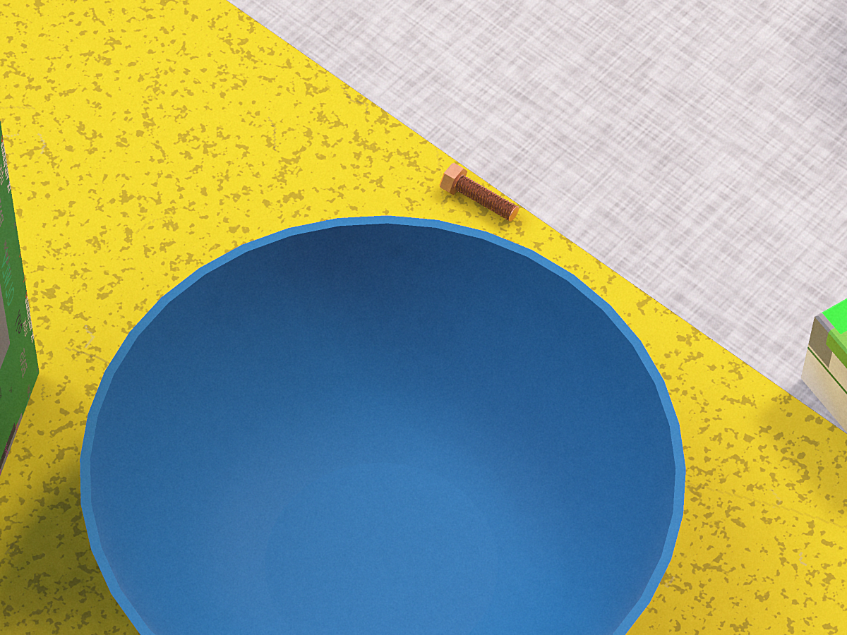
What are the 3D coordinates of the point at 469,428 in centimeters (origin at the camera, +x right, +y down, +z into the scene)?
(1.4, 3.5, 100.2)

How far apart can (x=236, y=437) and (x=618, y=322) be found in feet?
0.42

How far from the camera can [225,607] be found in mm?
967

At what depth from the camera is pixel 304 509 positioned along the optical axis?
99.2 cm

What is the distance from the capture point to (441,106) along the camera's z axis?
3.554 feet

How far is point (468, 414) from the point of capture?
3.287 feet

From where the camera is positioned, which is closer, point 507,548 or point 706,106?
point 507,548

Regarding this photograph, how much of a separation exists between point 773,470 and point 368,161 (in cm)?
17.6

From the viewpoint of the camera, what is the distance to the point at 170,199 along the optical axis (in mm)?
1060

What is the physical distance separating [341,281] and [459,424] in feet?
0.19

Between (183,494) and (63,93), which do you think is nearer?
(183,494)

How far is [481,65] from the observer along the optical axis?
1.09 meters

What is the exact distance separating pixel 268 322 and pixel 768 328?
0.17 m

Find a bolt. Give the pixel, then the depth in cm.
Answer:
[476,192], 105.6 cm

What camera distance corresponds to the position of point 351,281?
39.05 inches

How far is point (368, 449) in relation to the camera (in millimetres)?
1003

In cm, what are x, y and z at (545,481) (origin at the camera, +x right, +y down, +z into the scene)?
(3.8, 5.1, 98.8)
